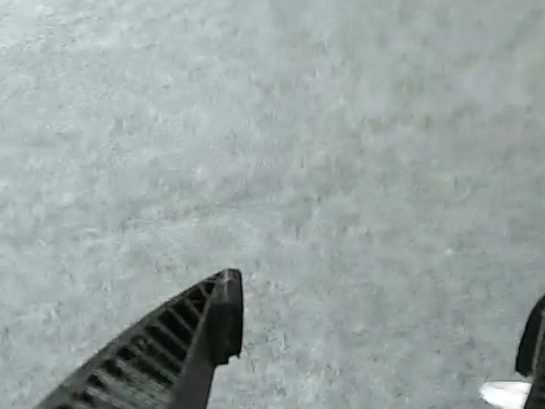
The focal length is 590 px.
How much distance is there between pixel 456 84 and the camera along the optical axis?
0.35 m

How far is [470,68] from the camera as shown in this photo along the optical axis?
13.85 inches

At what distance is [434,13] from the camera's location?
373mm

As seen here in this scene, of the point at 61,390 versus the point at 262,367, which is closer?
the point at 61,390

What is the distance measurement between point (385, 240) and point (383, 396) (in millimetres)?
83

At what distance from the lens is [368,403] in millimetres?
307

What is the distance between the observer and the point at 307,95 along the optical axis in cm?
38.2

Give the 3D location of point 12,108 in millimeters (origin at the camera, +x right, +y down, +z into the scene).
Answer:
(-205, -76, 466)

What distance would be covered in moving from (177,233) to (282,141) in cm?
8.9

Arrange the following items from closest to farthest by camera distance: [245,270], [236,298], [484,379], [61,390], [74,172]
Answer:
1. [61,390]
2. [236,298]
3. [484,379]
4. [245,270]
5. [74,172]

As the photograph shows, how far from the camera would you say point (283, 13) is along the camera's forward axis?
16.17 inches

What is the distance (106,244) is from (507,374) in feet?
0.83

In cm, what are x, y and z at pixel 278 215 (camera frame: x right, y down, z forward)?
(0.4, 0.7, 35.9)

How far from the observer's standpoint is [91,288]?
0.38 m

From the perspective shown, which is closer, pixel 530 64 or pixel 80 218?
pixel 530 64

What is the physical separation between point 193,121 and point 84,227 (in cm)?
10.3

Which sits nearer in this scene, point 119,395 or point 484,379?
point 119,395

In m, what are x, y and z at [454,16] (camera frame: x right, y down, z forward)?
(0.113, -0.118, 0.367)

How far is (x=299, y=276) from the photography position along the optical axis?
34.1 centimetres

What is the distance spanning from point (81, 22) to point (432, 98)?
0.950ft

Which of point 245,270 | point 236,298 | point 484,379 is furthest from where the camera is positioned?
point 245,270

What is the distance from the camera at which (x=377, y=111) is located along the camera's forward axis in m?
0.36

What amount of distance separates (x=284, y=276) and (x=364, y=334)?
56 millimetres
